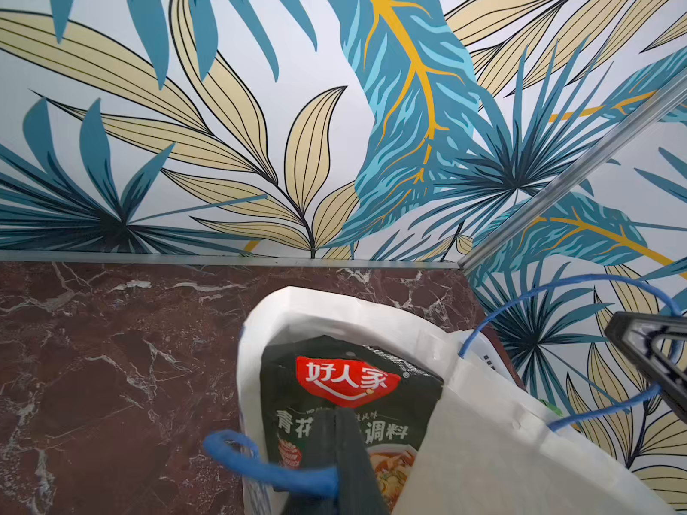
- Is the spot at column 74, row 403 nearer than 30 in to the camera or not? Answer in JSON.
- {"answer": true}
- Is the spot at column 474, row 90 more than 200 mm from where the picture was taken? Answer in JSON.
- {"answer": true}
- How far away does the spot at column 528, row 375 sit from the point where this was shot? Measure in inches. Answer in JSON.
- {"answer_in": 31.1}
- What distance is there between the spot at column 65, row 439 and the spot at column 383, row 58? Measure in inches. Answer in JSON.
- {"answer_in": 22.7}
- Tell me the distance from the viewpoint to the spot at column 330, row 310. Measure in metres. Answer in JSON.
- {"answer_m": 0.241}
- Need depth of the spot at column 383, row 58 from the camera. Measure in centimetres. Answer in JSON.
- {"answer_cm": 37.4}
